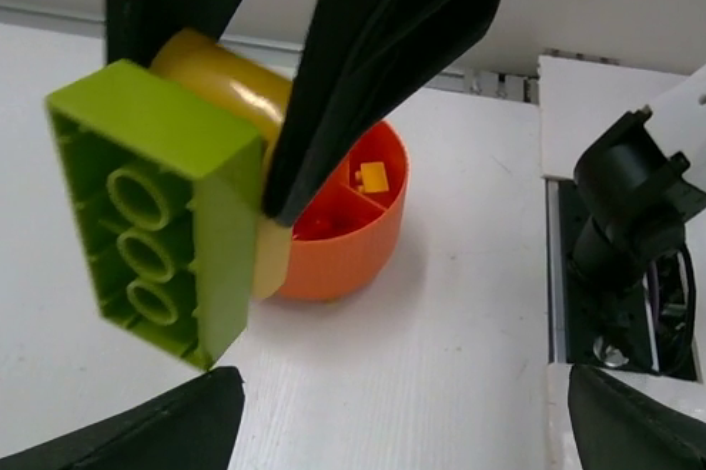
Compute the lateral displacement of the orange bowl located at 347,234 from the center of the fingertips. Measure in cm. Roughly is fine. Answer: Left 4 centimetres.
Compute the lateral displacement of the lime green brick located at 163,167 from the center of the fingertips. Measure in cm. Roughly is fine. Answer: Left 4 centimetres.
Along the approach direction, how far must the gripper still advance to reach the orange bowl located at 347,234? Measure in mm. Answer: 198 millimetres.
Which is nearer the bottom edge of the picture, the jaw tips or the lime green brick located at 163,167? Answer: The jaw tips.
